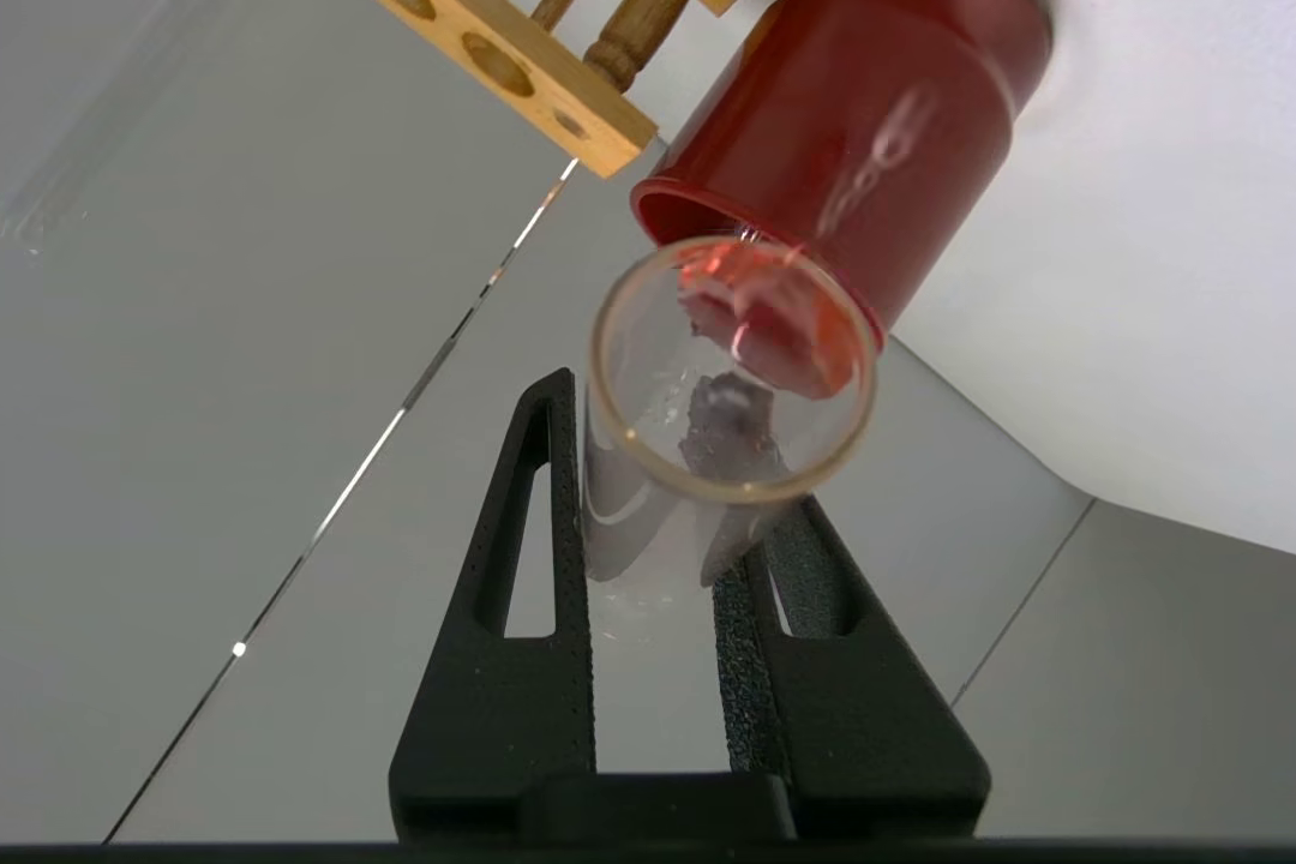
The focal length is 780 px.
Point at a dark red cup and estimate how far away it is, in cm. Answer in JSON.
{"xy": [839, 148], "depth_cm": 17.9}
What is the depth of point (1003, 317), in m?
0.350
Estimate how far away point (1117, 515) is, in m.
0.532
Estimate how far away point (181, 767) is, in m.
0.414
